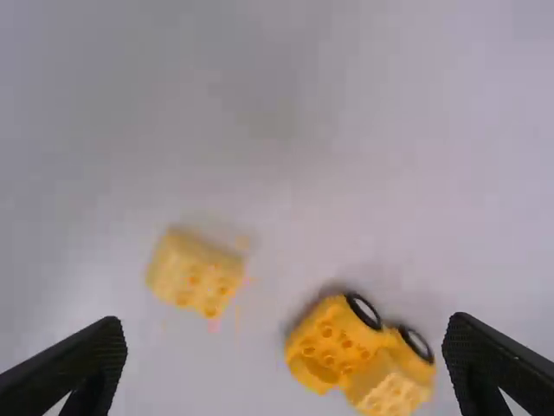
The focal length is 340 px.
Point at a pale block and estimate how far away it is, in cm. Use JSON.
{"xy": [194, 274], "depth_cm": 16.4}
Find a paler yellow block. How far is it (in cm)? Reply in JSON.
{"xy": [387, 393], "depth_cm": 18.7}
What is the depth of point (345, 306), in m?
0.187
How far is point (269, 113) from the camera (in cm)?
15.9
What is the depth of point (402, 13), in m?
0.145
